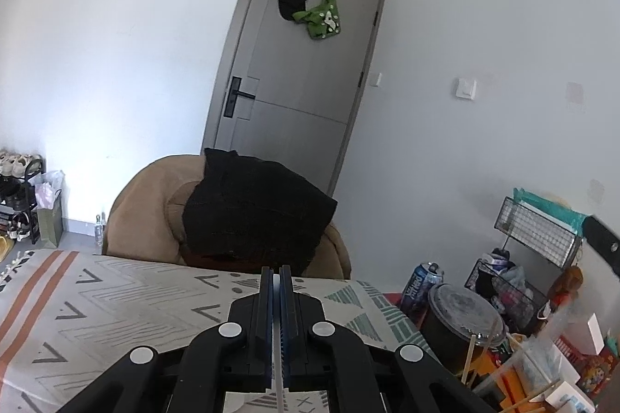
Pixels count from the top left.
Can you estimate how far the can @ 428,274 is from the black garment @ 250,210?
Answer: My estimate is 35.7 centimetres.
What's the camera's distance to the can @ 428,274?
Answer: Somewhere near 45.1 centimetres.
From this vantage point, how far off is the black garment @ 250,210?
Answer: About 54.2 centimetres.
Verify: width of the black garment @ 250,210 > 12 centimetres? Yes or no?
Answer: yes
